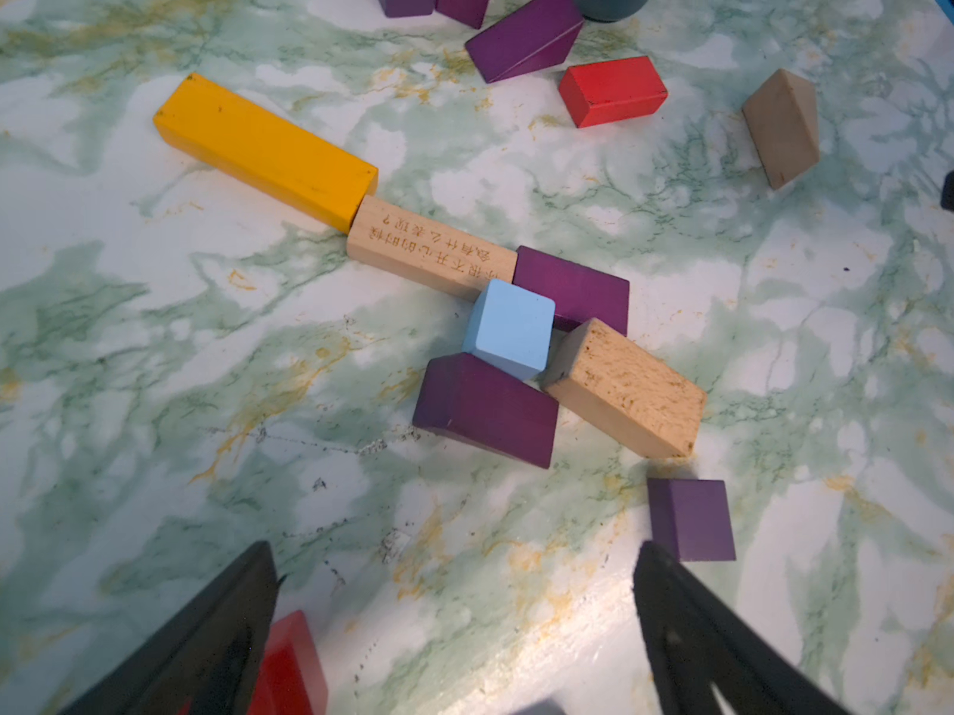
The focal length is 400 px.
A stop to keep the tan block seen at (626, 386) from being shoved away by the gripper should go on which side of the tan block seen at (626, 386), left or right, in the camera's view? right
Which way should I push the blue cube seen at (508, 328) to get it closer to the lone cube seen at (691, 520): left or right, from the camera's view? right
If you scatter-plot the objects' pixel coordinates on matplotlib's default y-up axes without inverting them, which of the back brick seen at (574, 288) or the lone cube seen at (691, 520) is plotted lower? the back brick
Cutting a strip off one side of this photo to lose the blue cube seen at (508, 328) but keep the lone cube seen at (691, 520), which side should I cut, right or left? left
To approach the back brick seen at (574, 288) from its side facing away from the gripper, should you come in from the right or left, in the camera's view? right
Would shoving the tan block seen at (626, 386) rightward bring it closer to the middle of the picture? no
